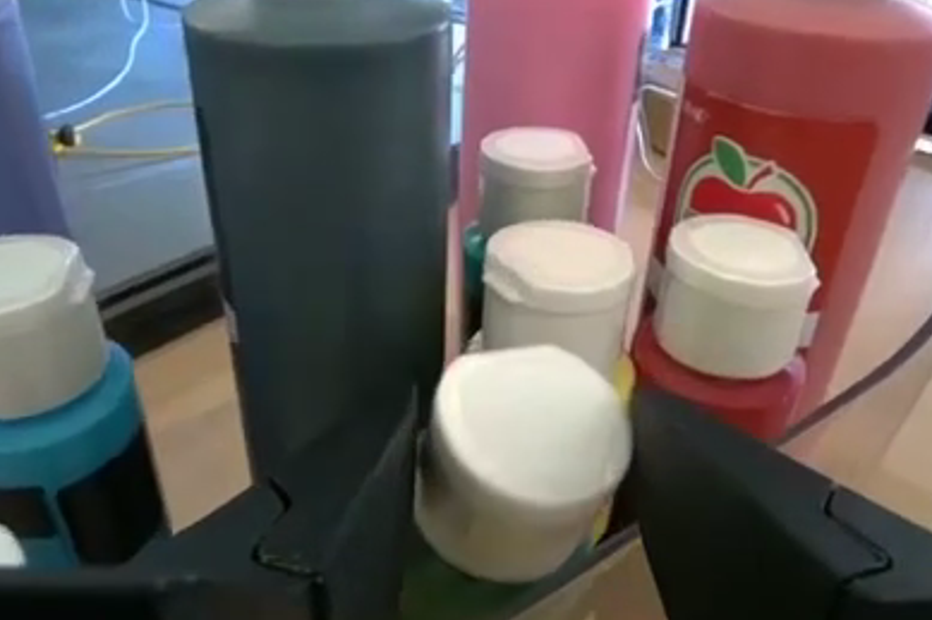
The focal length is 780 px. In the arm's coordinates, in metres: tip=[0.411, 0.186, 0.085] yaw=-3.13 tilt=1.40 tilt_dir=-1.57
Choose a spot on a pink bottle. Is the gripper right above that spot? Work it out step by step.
Pink bottle: pixel (559, 37)
Where the gripper would land: (519, 418)
Error right in the picture ≈ 0.015 m
Error up in the picture ≈ 0.105 m
Picture right, in the arm's axes = (cos(yaw), sin(yaw)) = (cos(-3.13), sin(-3.13)) = (-1.000, -0.012)
Picture up, in the arm's axes = (-sin(yaw), cos(yaw)) = (0.012, -1.000)
Move = error right * picture right + error up * picture up = 0.015 * (-1.000, -0.012) + 0.105 * (0.012, -1.000) = (-0.014, -0.105) m
New position = tip + move = (0.411, 0.186) + (-0.014, -0.105) = (0.397, 0.081) m
Distance to move = sqrt((-0.014)^2 + (-0.105)^2) = 0.106 m
Lined up (within 0.02 m)? 0.106 >= 0.02, so no
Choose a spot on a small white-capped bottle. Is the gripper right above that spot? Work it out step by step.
Small white-capped bottle: pixel (518, 453)
Where the gripper would land: (519, 418)
Error right in the picture ≈ -0.002 m
Error up in the picture ≈ -0.015 m
Picture right, in the arm's axes = (cos(yaw), sin(yaw)) = (cos(-3.13), sin(-3.13)) = (-1.000, -0.012)
Picture up, in the arm's axes = (-sin(yaw), cos(yaw)) = (0.012, -1.000)
Move = error right * picture right + error up * picture up = -0.002 * (-1.000, -0.012) + (-0.015) * (0.012, -1.000) = (0.002, 0.015) m
New position = tip + move = (0.411, 0.186) + (0.002, 0.015) = (0.413, 0.201) m
Distance to move = sqrt(0.002^2 + 0.015^2) = 0.015 m
Lined up (within 0.02 m)? 0.015 < 0.02, so yes
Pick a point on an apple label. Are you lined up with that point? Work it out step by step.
Apple label: pixel (801, 132)
Where the gripper would land: (519, 418)
Error right in the picture ≈ 0.057 m
Error up in the picture ≈ 0.056 m
Picture right, in the arm's axes = (cos(yaw), sin(yaw)) = (cos(-3.13), sin(-3.13)) = (-1.000, -0.012)
Picture up, in the arm's axes = (-sin(yaw), cos(yaw)) = (0.012, -1.000)
Move = error right * picture right + error up * picture up = 0.057 * (-1.000, -0.012) + 0.056 * (0.012, -1.000) = (-0.056, -0.057) m
New position = tip + move = (0.411, 0.186) + (-0.056, -0.057) = (0.355, 0.129) m
Distance to move = sqrt((-0.056)^2 + (-0.057)^2) = 0.080 m
Lined up (within 0.02 m)? 0.080 >= 0.02, so no
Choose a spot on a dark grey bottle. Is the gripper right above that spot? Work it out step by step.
Dark grey bottle: pixel (324, 159)
Where the gripper would land: (519, 418)
Error right in the picture ≈ -0.033 m
Error up in the picture ≈ 0.040 m
Picture right, in the arm's axes = (cos(yaw), sin(yaw)) = (cos(-3.13), sin(-3.13)) = (-1.000, -0.012)
Picture up, in the arm's axes = (-sin(yaw), cos(yaw)) = (0.012, -1.000)
Move = error right * picture right + error up * picture up = -0.033 * (-1.000, -0.012) + 0.040 * (0.012, -1.000) = (0.033, -0.040) m
New position = tip + move = (0.411, 0.186) + (0.033, -0.040) = (0.444, 0.146) m
Distance to move = sqrt(0.033^2 + (-0.040)^2) = 0.052 m
Lined up (within 0.02 m)? 0.052 >= 0.02, so no
